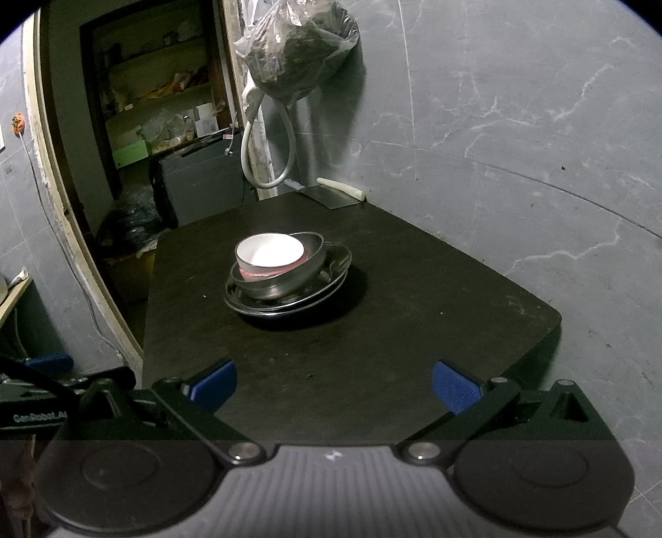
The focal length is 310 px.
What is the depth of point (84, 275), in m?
0.84
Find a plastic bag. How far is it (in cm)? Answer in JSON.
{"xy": [300, 44], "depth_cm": 44.8}
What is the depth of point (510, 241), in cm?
37.0
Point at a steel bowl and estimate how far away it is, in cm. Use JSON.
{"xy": [277, 286], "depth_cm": 34.7}
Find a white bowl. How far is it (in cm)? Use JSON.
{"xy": [263, 253], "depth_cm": 37.9}
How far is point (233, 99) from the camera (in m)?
1.79
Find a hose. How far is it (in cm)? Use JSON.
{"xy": [253, 109], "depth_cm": 75.5}
